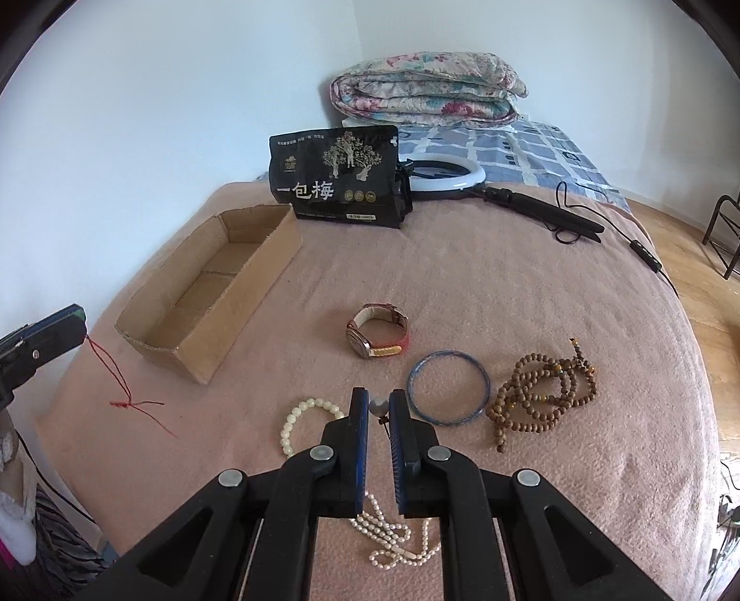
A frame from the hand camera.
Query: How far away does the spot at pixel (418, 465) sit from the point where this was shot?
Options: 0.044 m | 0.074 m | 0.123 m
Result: 0.074 m
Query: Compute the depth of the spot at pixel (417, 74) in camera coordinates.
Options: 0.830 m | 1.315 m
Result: 0.830 m
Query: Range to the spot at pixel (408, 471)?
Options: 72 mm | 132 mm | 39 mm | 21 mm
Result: 72 mm
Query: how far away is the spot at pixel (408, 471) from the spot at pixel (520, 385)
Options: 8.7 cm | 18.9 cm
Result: 18.9 cm
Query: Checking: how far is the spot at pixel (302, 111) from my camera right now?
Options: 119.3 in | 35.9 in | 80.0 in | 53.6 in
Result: 35.9 in
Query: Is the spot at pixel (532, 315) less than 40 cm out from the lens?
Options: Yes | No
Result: Yes
